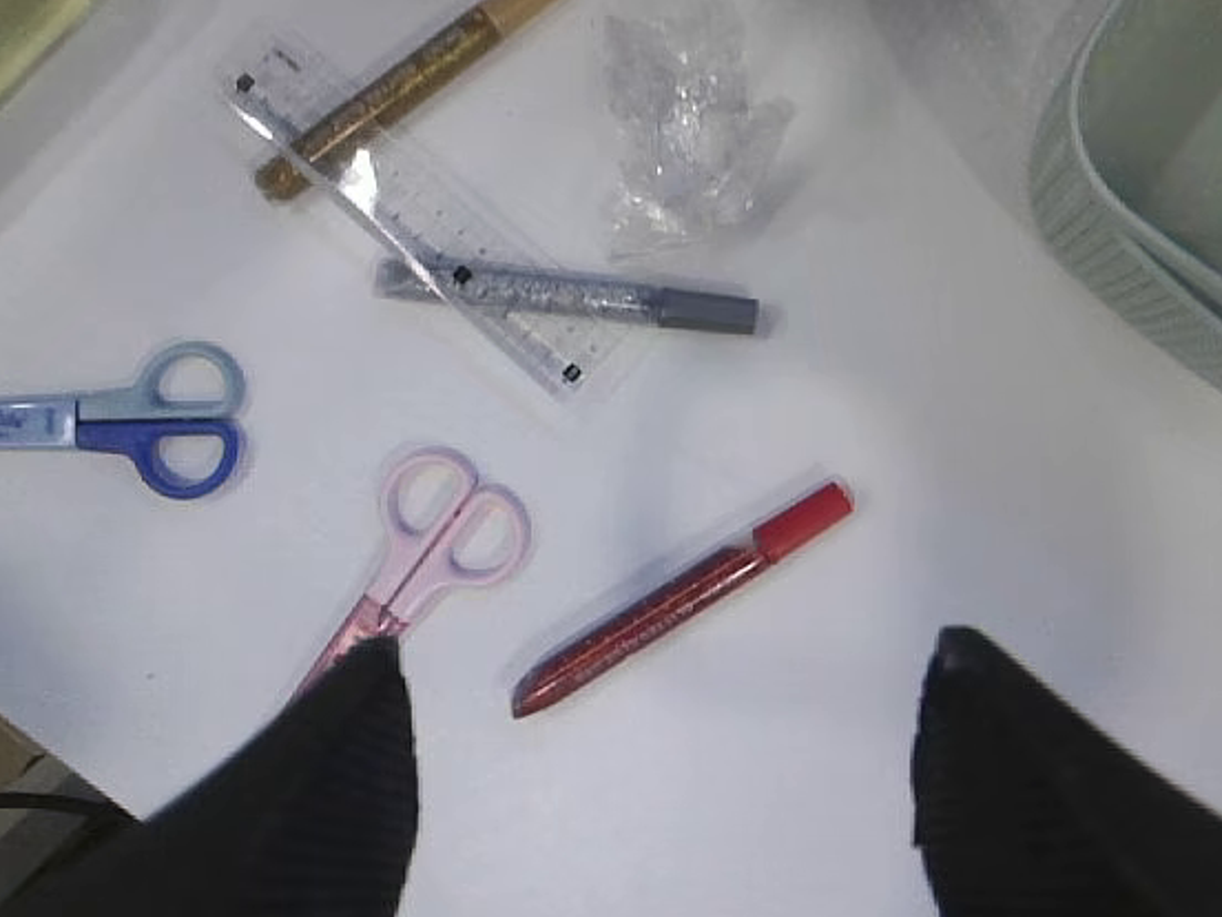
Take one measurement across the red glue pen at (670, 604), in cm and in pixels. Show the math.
Physical size ≈ 12.9 cm
Opposite edges: (512, 704), (846, 494)
Size in pixels = sqrt((846 - 512)^2 + (704 - 494)^2) = 395 px
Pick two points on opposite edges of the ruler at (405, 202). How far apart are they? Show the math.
Physical size ≈ 17.2 cm
Opposite edges: (227, 75), (620, 356)
Size in pixels = sqrt((620 - 227)^2 + (356 - 75)^2) = 483 px
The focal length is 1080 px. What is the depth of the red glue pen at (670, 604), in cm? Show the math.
Distance = focal length * physical size / size in pixels = 1080 * 12.9 / 395 = 35.3 cm
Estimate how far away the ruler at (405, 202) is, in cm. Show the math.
Distance = focal length * physical size / size in pixels = 1080 * 17.2 / 483 = 38.5 cm
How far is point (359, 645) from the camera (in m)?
0.366
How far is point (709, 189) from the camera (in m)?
0.374
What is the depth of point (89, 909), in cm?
7.1
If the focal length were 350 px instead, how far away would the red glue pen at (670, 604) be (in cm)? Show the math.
Distance = focal length * physical size / size in pixels = 350 * 12.9 / 395 = 11.4 cm
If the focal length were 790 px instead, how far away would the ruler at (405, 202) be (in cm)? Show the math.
Distance = focal length * physical size / size in pixels = 790 * 17.2 / 483 = 28.1 cm
